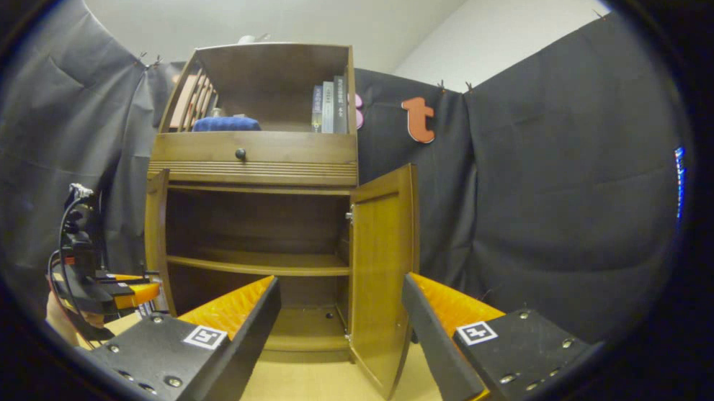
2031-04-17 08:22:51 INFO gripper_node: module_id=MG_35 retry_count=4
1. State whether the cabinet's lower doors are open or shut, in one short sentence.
The lower doors are open.
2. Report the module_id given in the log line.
The module_id is MG_35.
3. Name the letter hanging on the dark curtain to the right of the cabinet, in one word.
t
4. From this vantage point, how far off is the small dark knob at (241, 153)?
18.2 inches.
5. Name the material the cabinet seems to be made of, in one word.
Wood
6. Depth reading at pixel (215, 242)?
29.5 inches.
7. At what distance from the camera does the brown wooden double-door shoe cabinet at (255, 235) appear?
31.6 inches.
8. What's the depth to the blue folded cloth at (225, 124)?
19.6 inches.
